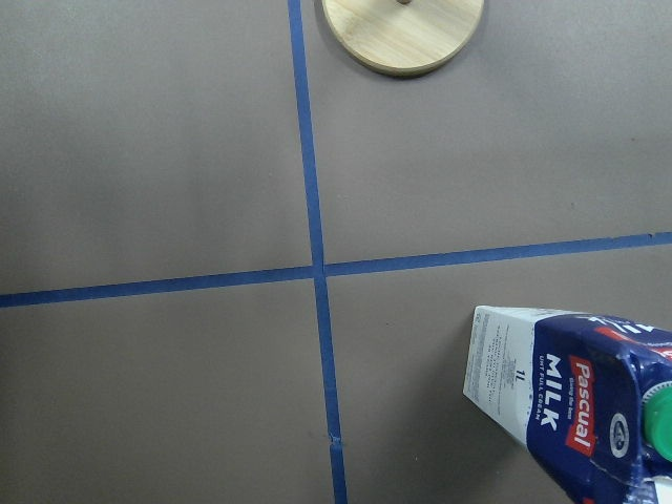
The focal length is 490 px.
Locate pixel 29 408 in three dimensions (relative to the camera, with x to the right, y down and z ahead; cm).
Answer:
(-23.8, 12.0, 37.7)

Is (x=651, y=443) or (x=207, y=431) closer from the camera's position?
(x=651, y=443)

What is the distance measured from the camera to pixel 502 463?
1.248 feet

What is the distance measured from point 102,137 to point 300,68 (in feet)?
0.538

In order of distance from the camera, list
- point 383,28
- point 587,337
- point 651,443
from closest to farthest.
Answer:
1. point 651,443
2. point 587,337
3. point 383,28

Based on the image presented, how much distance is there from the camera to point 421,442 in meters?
0.380

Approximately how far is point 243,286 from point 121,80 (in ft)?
0.615

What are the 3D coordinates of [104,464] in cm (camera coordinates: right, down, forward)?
(-18.0, 16.2, 37.7)

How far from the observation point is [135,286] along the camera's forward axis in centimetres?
37.9

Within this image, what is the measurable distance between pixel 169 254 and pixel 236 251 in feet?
0.171

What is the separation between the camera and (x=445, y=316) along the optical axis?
15.04 inches

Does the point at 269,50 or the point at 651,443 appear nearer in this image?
the point at 651,443

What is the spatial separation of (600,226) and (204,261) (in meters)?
0.312

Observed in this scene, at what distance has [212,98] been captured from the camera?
38.2 centimetres

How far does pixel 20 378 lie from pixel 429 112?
0.380 metres

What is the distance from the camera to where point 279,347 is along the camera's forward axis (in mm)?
380

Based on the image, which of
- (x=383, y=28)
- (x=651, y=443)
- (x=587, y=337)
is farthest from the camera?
(x=383, y=28)

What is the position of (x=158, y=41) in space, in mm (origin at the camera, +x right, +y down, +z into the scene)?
(-140, -167, 383)

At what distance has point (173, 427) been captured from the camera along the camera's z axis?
0.378 m

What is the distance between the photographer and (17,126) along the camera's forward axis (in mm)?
380

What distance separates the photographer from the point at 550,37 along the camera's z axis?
0.386 meters

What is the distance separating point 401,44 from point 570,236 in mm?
200

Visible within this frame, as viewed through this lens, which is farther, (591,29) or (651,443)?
(591,29)
